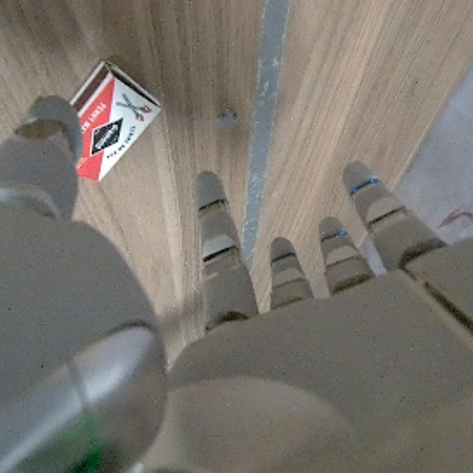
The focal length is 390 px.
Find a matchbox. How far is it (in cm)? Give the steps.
Location: (116, 108)
Edge pixels: (73, 100), (129, 146)
Size in pixels = √((129 - 73)² + (146 - 100)²) = 72 px
Physical size ≈ 3.5 cm
Distance from the camera = focal length × physical size / size in pixels = 390 × 3.5 / 72 = 19.0 cm
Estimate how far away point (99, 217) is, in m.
0.258
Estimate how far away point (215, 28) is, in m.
0.202
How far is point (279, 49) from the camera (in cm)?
23.7
